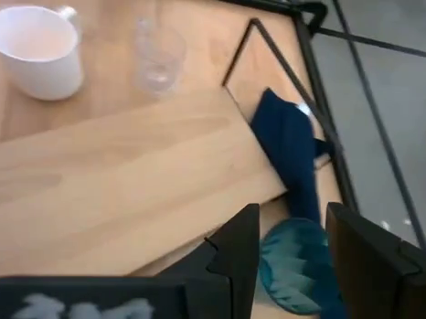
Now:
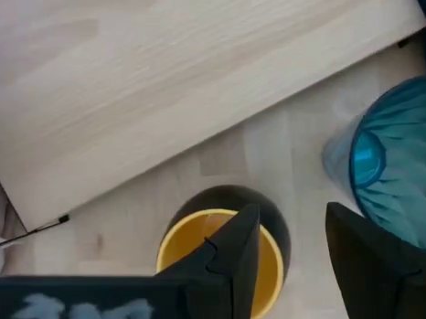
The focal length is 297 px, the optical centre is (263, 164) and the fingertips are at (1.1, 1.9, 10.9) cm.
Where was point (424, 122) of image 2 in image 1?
[292, 245]
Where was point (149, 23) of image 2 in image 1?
[108, 178]
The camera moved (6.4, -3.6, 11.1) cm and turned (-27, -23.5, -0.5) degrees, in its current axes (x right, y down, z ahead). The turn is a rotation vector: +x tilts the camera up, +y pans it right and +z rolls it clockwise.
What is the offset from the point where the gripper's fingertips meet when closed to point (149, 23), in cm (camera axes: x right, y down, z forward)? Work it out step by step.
In image 1: (108, 178)
Lens distortion: small
Without the rotation = (108, 178) rotated by (27, 23.5, 0.5) degrees = (237, 34)
Parallax in x = 237 − 149 = 88 px
Pixels from centre = 237 − 263 = -26 px
Depth = (focal length × move right − pixels from centre × move ahead) / parallax = (297 × 6.4 − (-26) × 11.1) / 88 = (1900.8 − (-288.6)) / 88 = 2189.4 / 88 = 24.9 cm
Right of the camera ≈ -9.7 cm
Down from the camera ≈ -12.0 cm
From the fingertips = (right, down, depth) − fingertips = (-9.7, -12.0, 24.9) − (1.1, 1.9, 10.9) = (-10.8, -13.9, 14.0) cm
Between the fingers? no
